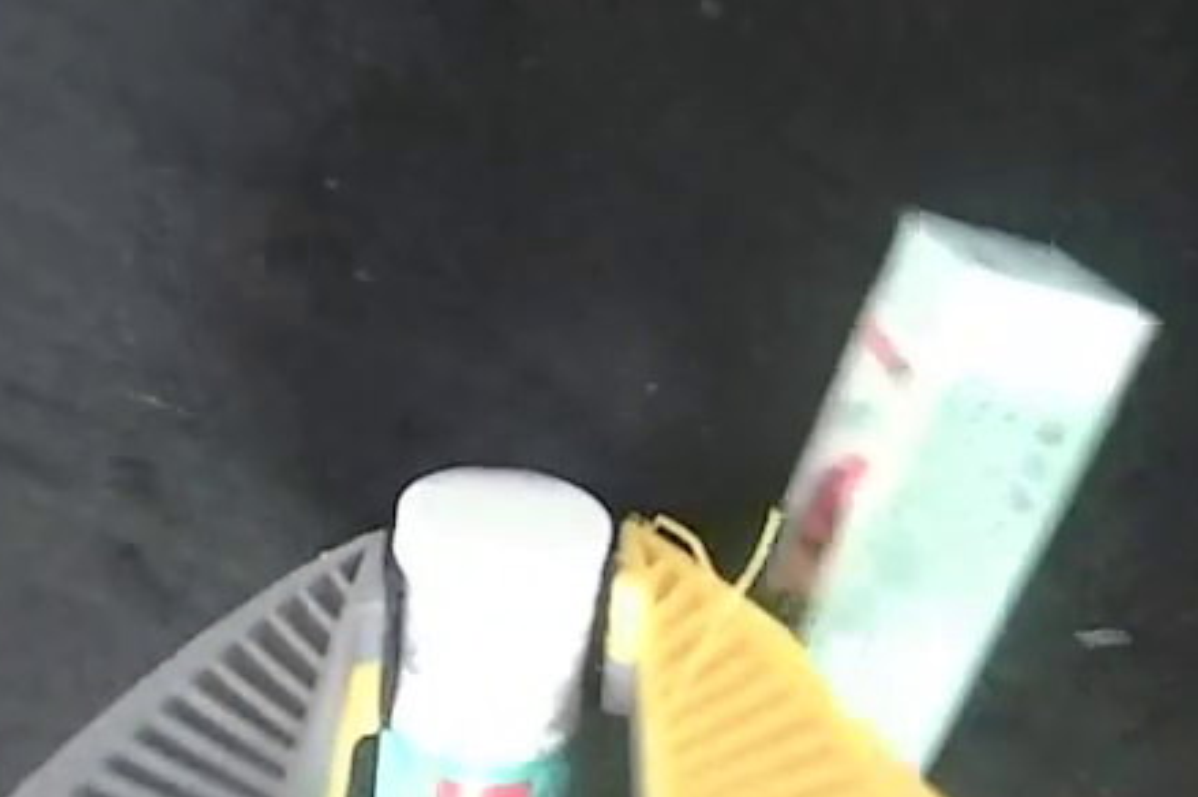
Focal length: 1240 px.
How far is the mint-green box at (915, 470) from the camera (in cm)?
11.0
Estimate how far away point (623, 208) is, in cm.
11.3
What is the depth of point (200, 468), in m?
0.124
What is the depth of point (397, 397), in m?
0.121
